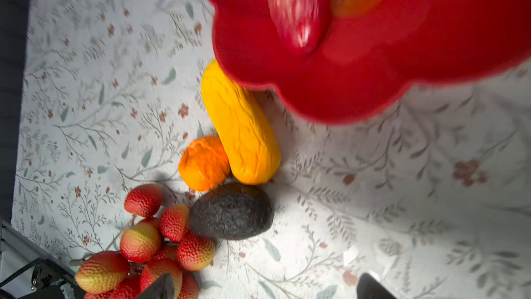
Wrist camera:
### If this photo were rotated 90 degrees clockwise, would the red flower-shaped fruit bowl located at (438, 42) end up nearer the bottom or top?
bottom

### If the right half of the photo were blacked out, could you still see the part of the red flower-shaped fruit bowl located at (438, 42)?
no

